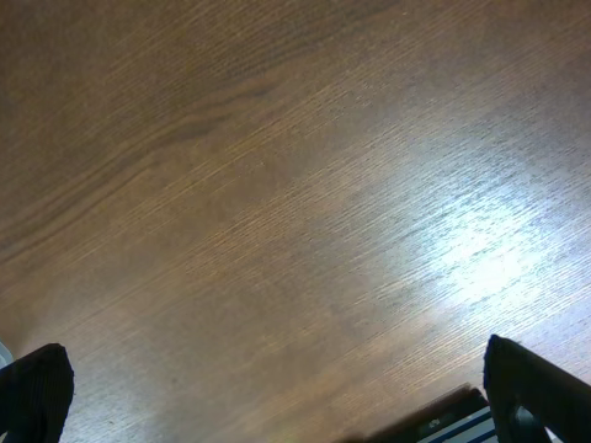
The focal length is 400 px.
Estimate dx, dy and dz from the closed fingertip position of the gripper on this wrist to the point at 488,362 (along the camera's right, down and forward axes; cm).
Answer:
(5.3, -0.2, 0.2)

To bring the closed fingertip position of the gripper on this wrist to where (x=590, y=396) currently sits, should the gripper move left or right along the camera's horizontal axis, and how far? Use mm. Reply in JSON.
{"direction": "right", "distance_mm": 57}

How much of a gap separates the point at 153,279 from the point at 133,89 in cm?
14.6

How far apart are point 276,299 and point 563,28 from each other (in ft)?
0.942

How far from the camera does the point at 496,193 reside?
0.325m

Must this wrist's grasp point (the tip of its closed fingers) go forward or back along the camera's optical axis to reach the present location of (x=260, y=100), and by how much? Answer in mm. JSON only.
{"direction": "forward", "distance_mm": 190}

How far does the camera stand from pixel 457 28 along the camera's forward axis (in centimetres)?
28.7

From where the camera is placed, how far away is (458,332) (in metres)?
0.357

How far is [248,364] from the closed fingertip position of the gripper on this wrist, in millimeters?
266

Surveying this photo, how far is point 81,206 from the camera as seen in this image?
0.951 ft

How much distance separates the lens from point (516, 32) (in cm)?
29.2

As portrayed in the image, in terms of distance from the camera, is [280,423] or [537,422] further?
[280,423]

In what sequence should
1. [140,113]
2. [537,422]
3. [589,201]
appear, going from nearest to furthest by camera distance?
[537,422] → [140,113] → [589,201]

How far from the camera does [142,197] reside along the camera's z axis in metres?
0.293

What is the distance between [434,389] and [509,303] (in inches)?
3.97

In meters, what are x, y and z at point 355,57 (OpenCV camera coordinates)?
(0.041, -0.115, 0.284)

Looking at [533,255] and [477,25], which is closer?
[477,25]

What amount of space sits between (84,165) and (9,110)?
0.063 m

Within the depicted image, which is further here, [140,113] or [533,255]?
[533,255]

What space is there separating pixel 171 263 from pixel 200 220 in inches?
1.68

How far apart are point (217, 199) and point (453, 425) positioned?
0.928 ft

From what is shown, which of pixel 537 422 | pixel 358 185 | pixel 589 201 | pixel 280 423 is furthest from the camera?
pixel 280 423

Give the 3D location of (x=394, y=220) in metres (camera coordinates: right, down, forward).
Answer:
(0.077, 0.000, 0.321)

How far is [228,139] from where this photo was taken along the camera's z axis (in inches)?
11.38

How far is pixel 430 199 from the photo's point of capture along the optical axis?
1.049 ft

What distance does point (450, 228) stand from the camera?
32.8 centimetres

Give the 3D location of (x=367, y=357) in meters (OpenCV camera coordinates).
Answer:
(0.062, 0.118, 0.354)
